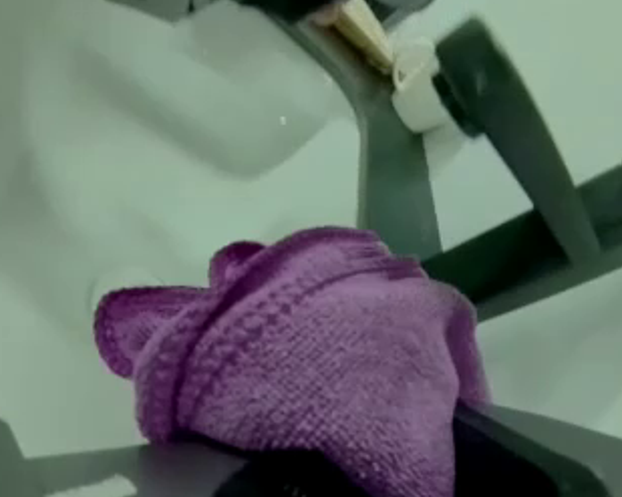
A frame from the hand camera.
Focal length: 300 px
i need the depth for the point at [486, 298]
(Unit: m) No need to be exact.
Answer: 0.14
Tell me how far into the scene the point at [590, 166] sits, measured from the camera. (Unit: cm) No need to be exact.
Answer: 16
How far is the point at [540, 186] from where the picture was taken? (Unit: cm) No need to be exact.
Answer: 8
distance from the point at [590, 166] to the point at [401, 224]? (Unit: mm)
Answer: 164
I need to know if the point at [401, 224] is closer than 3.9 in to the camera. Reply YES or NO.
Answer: NO
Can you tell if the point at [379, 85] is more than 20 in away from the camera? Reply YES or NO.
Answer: NO
